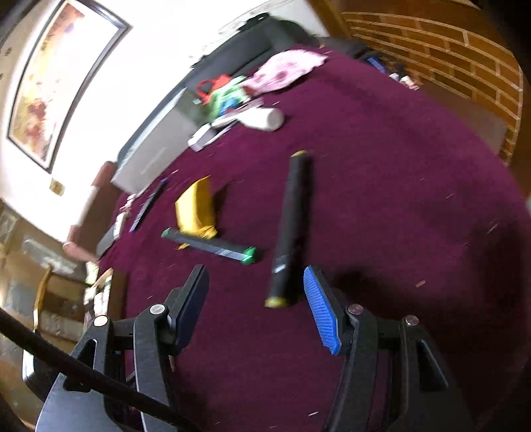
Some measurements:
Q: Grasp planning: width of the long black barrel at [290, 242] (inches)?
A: 0.9 in
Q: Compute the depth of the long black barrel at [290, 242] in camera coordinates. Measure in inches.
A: 6.3 in
